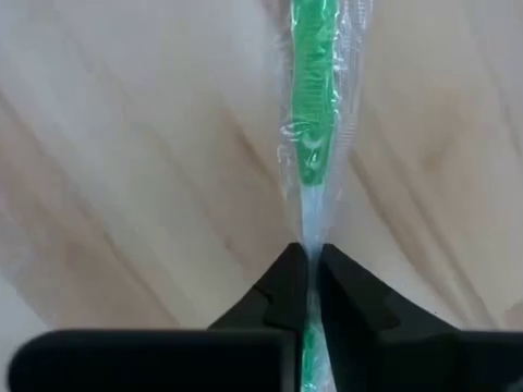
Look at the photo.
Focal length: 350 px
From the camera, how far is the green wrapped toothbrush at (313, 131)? 10.1 cm
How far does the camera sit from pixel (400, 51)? 10.0 cm
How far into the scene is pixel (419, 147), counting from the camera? 10.6 cm
